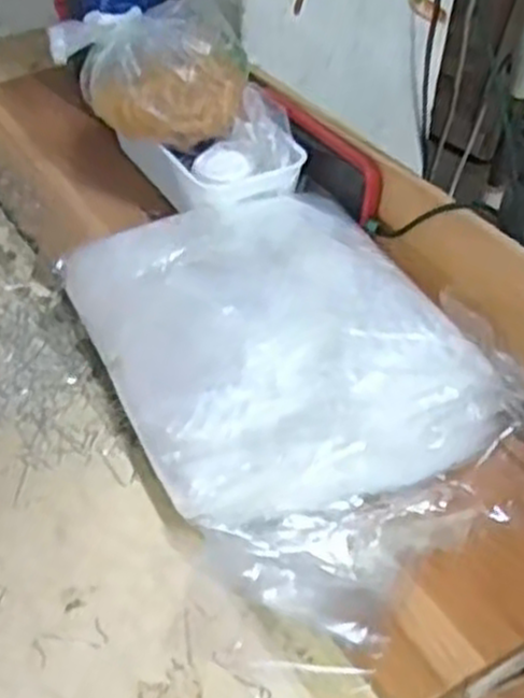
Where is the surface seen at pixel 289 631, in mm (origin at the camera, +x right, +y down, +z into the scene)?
(14, 139, 419)

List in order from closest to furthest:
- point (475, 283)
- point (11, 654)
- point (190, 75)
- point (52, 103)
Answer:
1. point (11, 654)
2. point (475, 283)
3. point (190, 75)
4. point (52, 103)

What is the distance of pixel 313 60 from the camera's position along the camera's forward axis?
0.744m

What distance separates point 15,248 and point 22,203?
0.059m

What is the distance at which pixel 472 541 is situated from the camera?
1.486ft

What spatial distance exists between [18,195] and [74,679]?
42.2cm

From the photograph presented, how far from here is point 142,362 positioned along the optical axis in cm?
50.1

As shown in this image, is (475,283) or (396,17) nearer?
(475,283)

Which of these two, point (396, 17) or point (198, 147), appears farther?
point (396, 17)

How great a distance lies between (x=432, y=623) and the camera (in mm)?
424

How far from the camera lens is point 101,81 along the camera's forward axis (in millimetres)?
636

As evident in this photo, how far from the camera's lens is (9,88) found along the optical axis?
2.700 ft

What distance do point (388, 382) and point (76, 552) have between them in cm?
19.0

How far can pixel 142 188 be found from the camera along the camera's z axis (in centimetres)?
71.9

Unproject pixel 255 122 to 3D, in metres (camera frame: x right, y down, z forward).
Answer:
(-0.005, -0.159, 0.621)

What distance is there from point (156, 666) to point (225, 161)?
35.5cm

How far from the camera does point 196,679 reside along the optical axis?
0.400 metres

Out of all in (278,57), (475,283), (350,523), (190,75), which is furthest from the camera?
(278,57)

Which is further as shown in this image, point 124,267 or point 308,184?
point 308,184

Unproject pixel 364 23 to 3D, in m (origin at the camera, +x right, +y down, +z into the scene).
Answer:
(0.086, -0.275, 0.760)

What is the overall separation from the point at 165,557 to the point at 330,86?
1.574 ft

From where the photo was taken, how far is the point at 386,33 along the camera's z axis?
2.562 ft

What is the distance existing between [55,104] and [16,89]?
4.3 cm
